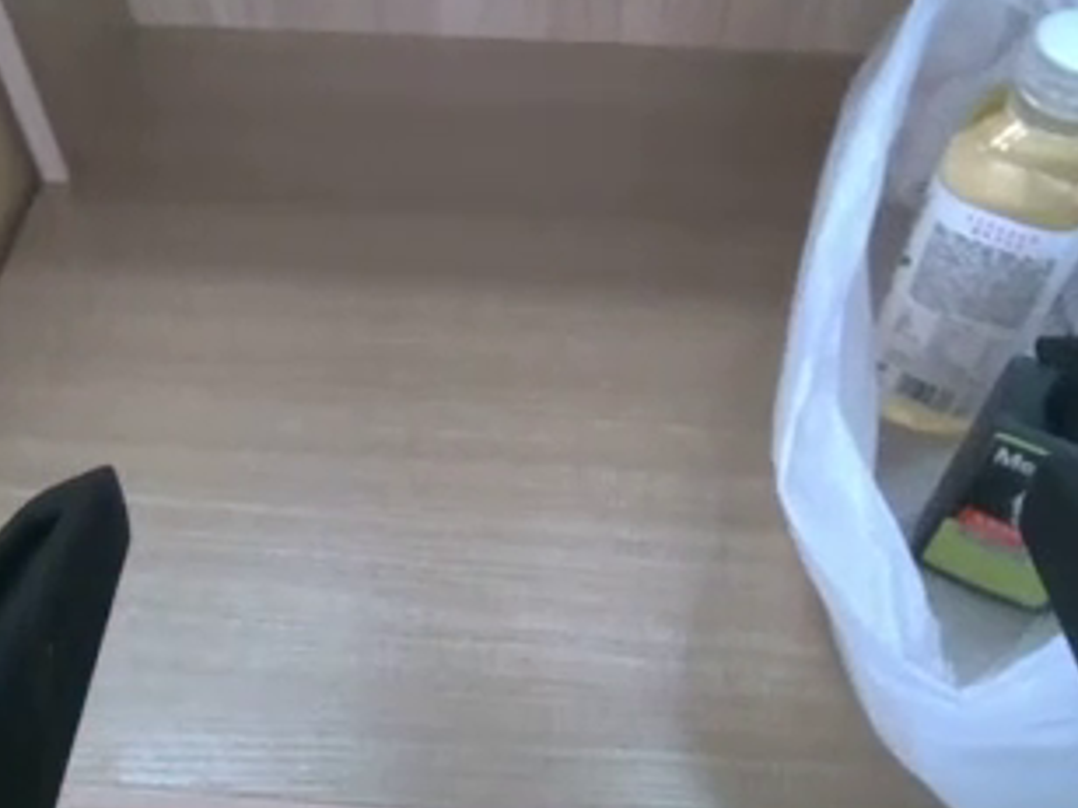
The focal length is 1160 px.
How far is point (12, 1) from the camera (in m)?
0.542
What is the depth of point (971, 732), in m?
0.362
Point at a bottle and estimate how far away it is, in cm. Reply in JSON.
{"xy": [1027, 180], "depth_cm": 41.1}
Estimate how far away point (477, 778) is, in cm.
43.5
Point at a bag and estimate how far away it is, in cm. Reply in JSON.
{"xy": [995, 736], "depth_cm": 35.9}
